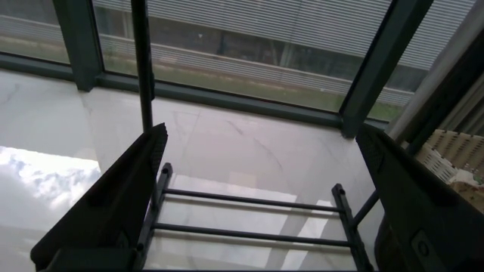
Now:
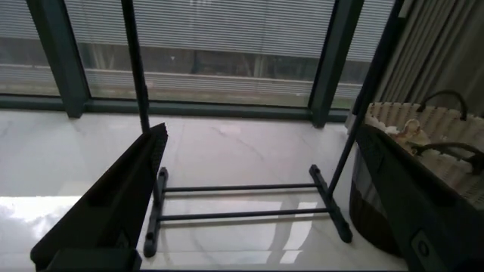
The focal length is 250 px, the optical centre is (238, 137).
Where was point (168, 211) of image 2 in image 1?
[165, 217]
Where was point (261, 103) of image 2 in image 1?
[287, 101]
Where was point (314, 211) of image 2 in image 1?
[333, 244]
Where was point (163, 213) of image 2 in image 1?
[160, 220]
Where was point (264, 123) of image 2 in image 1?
[287, 124]
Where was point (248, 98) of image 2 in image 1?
[273, 94]
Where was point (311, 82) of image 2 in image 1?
[348, 85]
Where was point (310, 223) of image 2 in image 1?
[327, 257]
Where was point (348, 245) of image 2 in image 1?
out of view
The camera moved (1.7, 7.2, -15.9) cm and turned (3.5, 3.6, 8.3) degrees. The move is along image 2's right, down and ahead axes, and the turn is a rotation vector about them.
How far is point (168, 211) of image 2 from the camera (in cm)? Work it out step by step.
Same point in image 1: (165, 217)
Lens distortion: small
With the camera's turn undone = (165, 217) rotated by (-3.5, -3.6, -8.3) degrees = (160, 247)
Shift in y = 247 − 211 = 36 px
Pixels from centre = 247 − 137 = 110 px
Depth = (focal length × move down − pixels from centre × move ahead) ÷ shift = (250 × 7.2 − 110 × (-15.9)) ÷ 36 = (1800 − (-1749)) ÷ 36 = 3549 ÷ 36 = 98.6 cm
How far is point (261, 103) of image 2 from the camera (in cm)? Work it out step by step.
Same point in image 1: (287, 101)
Lens distortion: small
With the camera's turn undone = (287, 101) rotated by (-3.5, -3.6, -8.3) degrees = (266, 111)
Shift in y = 111 − 103 = 8 px, too small to triangulate
Estimated depth ≈ 169.1 cm
